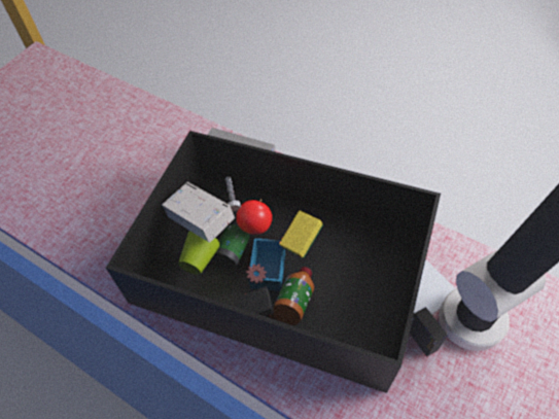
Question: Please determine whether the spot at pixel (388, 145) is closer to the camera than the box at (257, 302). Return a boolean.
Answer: False

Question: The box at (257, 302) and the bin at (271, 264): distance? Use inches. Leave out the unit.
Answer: 5.9

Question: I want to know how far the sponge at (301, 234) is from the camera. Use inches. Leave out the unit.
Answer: 44.8

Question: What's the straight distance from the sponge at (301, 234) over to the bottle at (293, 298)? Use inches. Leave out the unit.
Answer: 6.0

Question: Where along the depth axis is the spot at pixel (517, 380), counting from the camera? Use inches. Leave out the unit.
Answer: 40.9

